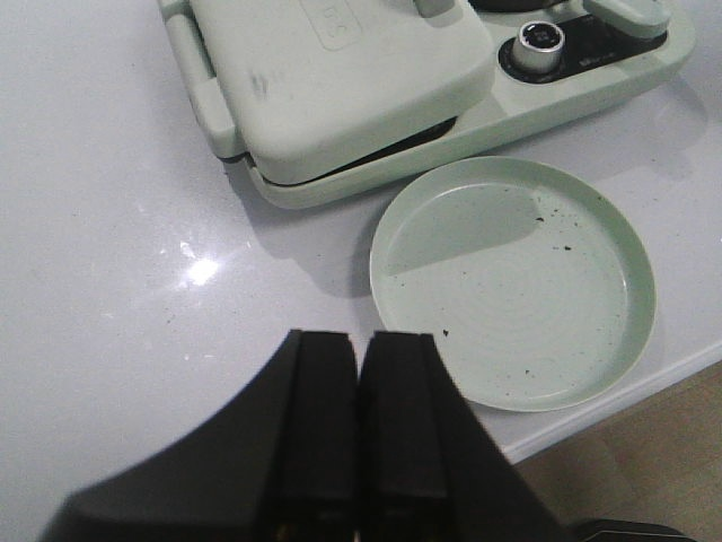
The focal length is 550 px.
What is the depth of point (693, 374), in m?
0.365
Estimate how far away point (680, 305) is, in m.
0.383
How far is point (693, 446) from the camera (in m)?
1.077
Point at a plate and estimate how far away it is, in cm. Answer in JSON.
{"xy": [502, 256], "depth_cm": 39.8}
